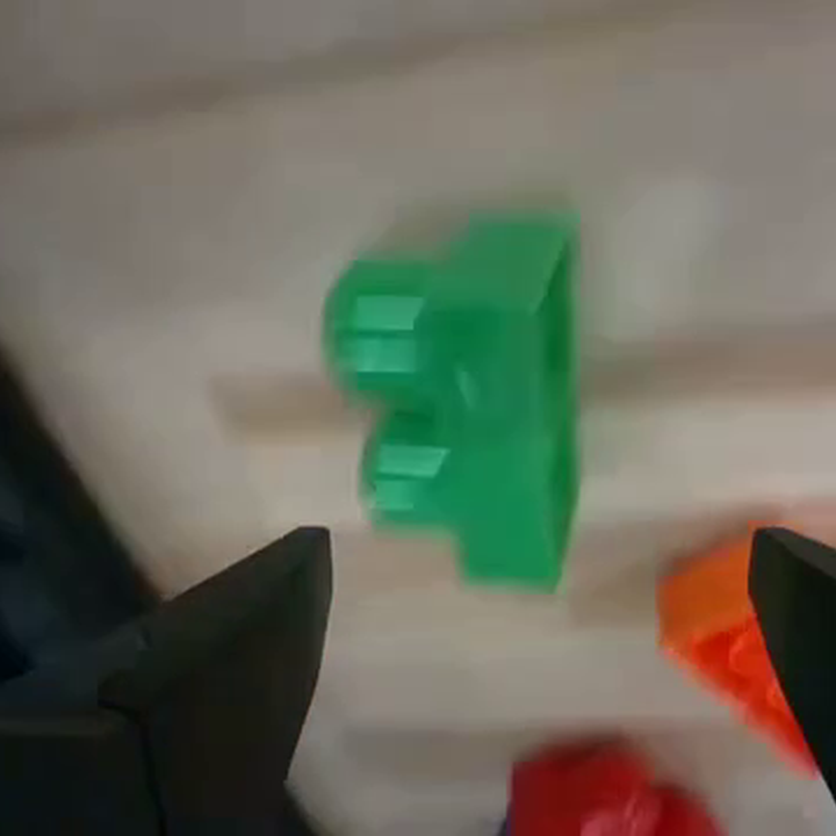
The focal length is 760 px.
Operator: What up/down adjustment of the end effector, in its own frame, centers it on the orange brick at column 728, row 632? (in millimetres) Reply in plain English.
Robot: The TCP, moving up or down in the tool frame to center on the orange brick at column 728, row 632, needs to go 41 millimetres down.
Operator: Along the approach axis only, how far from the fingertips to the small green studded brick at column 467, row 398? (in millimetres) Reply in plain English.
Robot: Projected onto the approach axis, the distance from the fingertips to the small green studded brick at column 467, row 398 comes to 14 millimetres.
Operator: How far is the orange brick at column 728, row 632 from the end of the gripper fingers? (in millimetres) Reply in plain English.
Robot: The orange brick at column 728, row 632 sits 72 millimetres from the gripper's fingertips.
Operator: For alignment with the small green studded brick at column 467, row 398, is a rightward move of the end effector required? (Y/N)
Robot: N
